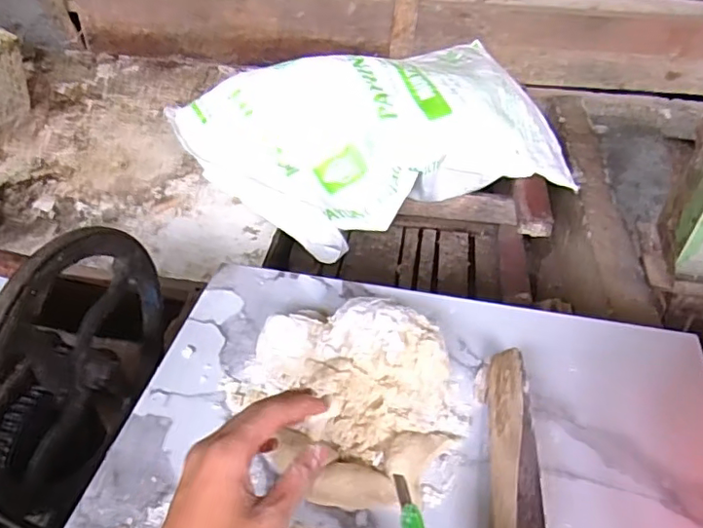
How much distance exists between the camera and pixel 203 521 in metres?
0.318

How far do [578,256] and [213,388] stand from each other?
0.796 meters

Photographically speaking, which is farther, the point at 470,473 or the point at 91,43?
the point at 91,43

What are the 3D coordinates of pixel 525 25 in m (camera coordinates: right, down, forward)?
(0.434, -0.594, 1.441)

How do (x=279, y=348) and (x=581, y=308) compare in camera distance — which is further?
(x=581, y=308)

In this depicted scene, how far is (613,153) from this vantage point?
1540 millimetres

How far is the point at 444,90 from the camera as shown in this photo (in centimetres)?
100.6

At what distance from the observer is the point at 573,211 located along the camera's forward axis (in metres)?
1.138

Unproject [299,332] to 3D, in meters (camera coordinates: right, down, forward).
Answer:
(-0.046, 0.061, 0.515)

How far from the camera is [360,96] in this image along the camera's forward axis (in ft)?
3.288

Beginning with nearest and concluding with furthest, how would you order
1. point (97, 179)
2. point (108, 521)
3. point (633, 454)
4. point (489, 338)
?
1. point (108, 521)
2. point (633, 454)
3. point (489, 338)
4. point (97, 179)

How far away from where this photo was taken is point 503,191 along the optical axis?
3.668 feet

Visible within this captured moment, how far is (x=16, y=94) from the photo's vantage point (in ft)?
4.099

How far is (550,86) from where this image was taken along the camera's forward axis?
60.30 inches

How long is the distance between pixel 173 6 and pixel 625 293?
1.249 meters

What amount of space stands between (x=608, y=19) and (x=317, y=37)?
2.355 feet

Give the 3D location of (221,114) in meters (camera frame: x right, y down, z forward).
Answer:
(-0.234, -0.269, 1.039)

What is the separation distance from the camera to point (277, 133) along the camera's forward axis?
1032 millimetres

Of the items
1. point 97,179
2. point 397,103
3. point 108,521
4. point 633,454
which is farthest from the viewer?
point 97,179

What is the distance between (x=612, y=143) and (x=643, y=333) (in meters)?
1.103

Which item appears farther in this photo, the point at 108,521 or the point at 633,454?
the point at 633,454

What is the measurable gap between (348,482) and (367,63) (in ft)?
2.626

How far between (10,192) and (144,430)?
78.8cm
